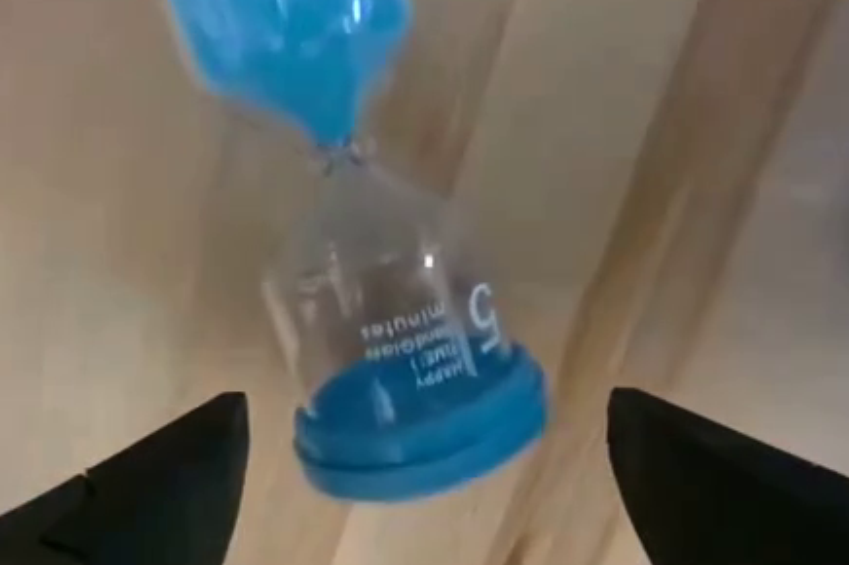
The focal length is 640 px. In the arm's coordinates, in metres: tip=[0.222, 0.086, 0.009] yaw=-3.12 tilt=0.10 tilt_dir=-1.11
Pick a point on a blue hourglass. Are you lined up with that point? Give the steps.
Blue hourglass: at (376, 304)
Where the gripper would land: (443, 423)
Error right in the image ≈ -0.012 m
Error up in the image ≈ 0.021 m
Image right, in the arm's axes = (cos(yaw), sin(yaw)) = (cos(-3.12), sin(-3.12)) = (-1.000, -0.022)
Image up, in the arm's axes = (-sin(yaw), cos(yaw)) = (0.022, -1.000)
Move = error right * image right + error up * image up = -0.012 * (-1.000, -0.022) + 0.021 * (0.022, -1.000) = (0.012, -0.021) m
New position = tip + move = (0.222, 0.086) + (0.012, -0.021) = (0.234, 0.065) m
Length of the move = sqrt(0.012^2 + (-0.021)^2) = 0.024 m
Lined up (within 0.02 m)? 0.024 >= 0.02, so no
